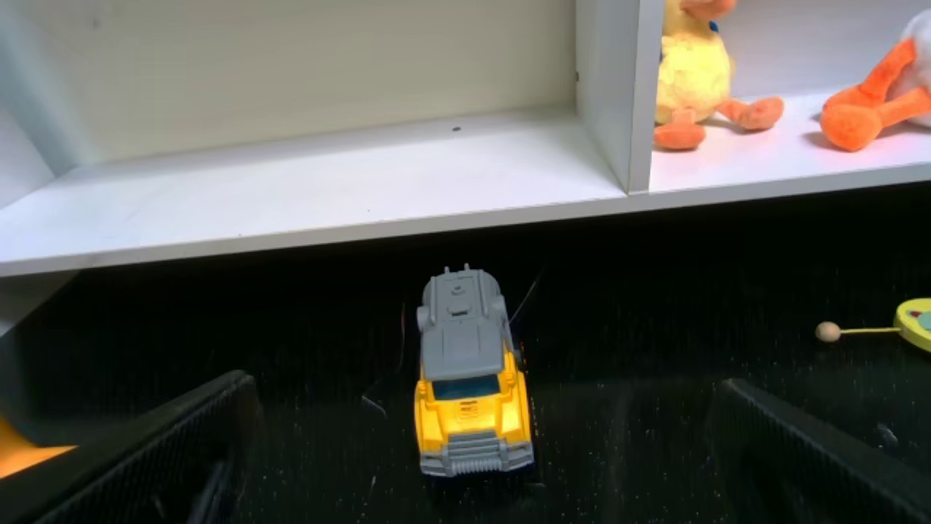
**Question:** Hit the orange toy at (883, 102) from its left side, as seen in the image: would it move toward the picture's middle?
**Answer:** no

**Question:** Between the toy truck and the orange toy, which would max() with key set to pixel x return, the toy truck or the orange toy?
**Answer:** the orange toy

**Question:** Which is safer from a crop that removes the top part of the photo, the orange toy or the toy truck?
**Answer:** the toy truck

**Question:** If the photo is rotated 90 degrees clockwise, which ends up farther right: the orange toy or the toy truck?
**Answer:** the orange toy

